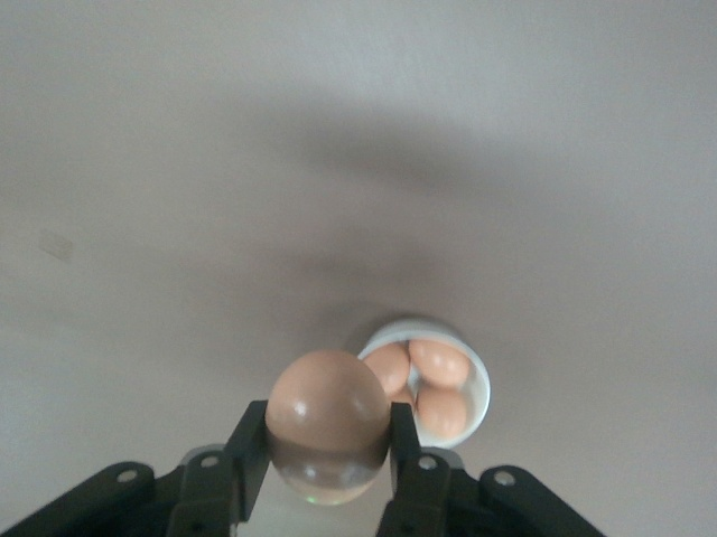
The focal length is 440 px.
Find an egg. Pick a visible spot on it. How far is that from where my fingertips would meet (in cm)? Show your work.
Where the fingertips would meet: pixel (332, 427), depth ≈ 16.4 cm
Egg: pixel (327, 408), depth ≈ 13.2 cm
Ahead = object depth - fingertip depth = 13.2 - 16.4 = -3.2 cm
Right of the fingertips ≈ 0.1 cm
Down from the fingertips ≈ -1.7 cm
Straight-line distance = √(ahead² + right² + down²) = √((-3.2)² + 0.1² + (-1.7)²) = 3.6 cm
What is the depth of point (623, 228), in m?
0.344
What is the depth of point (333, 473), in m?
0.129
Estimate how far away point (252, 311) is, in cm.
39.5
